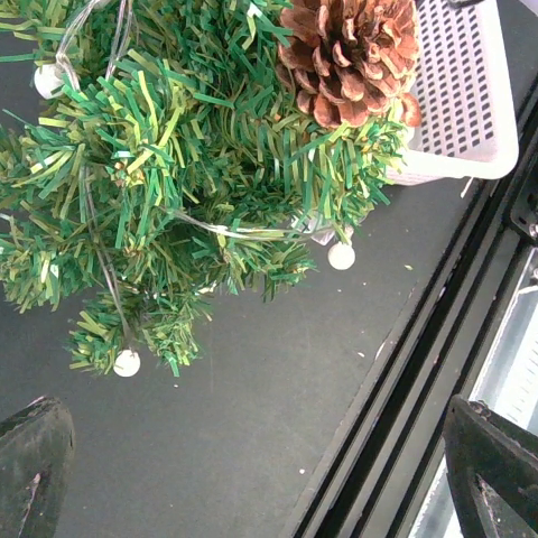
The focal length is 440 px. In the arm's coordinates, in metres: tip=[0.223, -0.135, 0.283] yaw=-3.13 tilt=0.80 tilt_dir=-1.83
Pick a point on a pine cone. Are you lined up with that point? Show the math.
Pine cone: pixel (351, 55)
Spot straight below the gripper: (171, 418)
Offset right in the picture: about 0.021 m
Offset up in the picture: about 0.098 m
Picture right, in the arm's axes = (cos(yaw), sin(yaw)) = (cos(-3.13), sin(-3.13)) = (-1.000, -0.012)
Picture up, in the arm's axes = (-sin(yaw), cos(yaw)) = (0.012, -1.000)
Move = offset right * picture right + offset up * picture up = 0.021 * (-1.000, -0.012) + 0.098 * (0.012, -1.000) = (-0.020, -0.098) m
Goal = tip + move = (0.223, -0.135) + (-0.020, -0.098) = (0.203, -0.233) m
Length of the move = sqrt((-0.020)^2 + (-0.098)^2) = 0.100 m
Lined up (within 0.02 m)? 0.100 >= 0.02, so no
